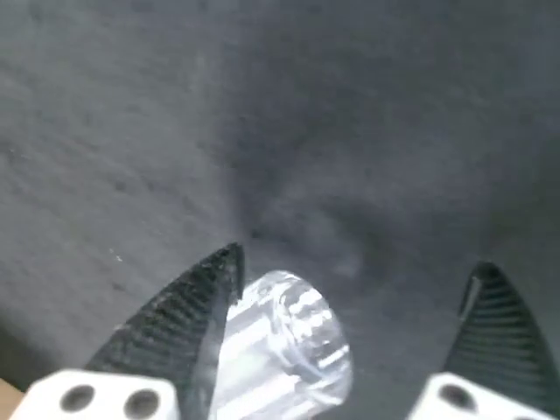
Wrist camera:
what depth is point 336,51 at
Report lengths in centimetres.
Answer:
9.5
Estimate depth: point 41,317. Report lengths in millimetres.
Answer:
154
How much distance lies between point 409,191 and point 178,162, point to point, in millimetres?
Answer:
66
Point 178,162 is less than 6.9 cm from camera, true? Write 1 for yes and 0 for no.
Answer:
0
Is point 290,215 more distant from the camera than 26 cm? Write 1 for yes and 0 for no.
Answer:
0
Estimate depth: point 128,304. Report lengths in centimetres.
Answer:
14.8
